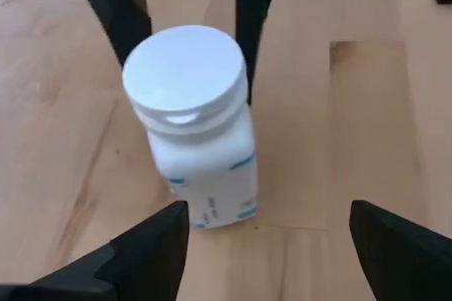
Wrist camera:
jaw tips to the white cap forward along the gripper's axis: 6 millimetres
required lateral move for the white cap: Left
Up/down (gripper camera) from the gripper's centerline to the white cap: Up
